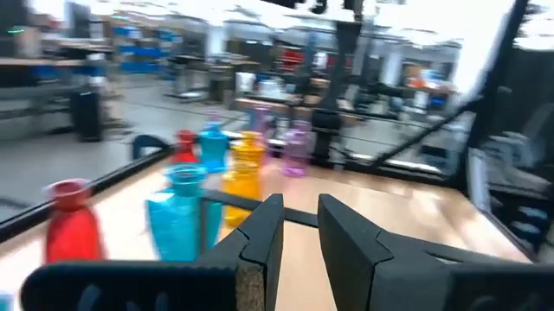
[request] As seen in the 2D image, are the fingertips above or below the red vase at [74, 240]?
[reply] above
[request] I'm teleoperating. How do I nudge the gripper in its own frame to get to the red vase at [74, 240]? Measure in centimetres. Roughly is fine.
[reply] left 22, down 12 and forward 14
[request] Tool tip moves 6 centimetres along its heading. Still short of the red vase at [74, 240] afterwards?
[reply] yes
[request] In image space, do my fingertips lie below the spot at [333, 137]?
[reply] yes
